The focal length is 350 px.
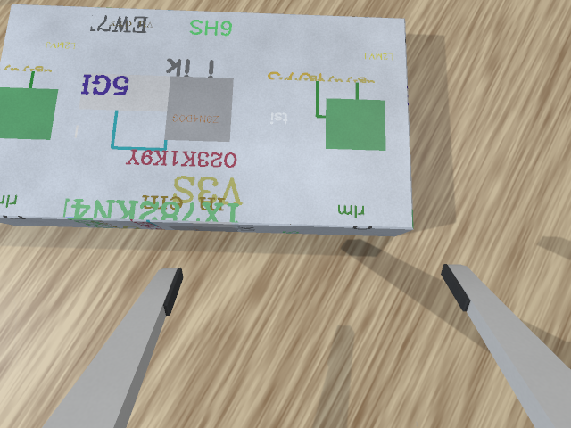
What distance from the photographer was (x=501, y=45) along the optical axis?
20.9cm

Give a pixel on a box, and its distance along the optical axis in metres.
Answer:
(204, 121), 0.167 metres

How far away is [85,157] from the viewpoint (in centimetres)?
16.3

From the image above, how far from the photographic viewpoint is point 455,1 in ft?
0.701

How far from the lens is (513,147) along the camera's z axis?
19.7 centimetres

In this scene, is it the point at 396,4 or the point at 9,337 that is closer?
the point at 9,337

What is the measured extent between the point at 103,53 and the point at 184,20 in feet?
0.142

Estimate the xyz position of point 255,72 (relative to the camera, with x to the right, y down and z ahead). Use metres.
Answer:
(-0.015, -0.069, 0.172)

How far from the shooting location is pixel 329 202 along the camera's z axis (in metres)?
0.161

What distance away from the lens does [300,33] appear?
17.7 centimetres

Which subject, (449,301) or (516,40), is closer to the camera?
(449,301)

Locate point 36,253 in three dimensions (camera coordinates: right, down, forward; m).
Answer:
(-0.129, 0.020, 0.182)

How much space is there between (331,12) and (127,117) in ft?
0.440

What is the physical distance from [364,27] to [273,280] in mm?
137

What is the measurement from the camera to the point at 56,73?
170 mm

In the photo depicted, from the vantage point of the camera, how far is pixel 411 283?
0.182 m

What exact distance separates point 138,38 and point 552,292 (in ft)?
0.810

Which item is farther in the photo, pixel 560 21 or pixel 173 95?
pixel 560 21
